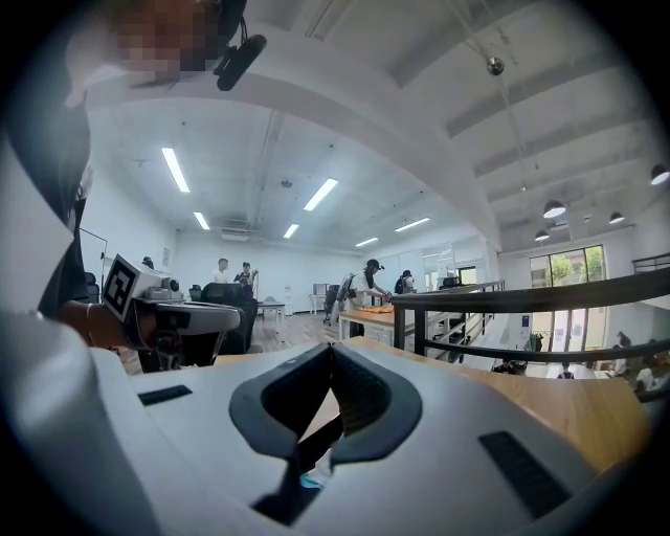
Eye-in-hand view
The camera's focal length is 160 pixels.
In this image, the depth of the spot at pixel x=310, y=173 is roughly 3.3 m.
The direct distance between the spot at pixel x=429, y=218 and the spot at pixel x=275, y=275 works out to 5.8 m.
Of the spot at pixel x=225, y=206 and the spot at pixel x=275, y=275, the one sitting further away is the spot at pixel x=275, y=275.
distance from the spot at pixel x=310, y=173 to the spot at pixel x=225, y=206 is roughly 2.9 m
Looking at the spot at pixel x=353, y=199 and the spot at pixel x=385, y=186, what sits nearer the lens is the spot at pixel x=385, y=186.
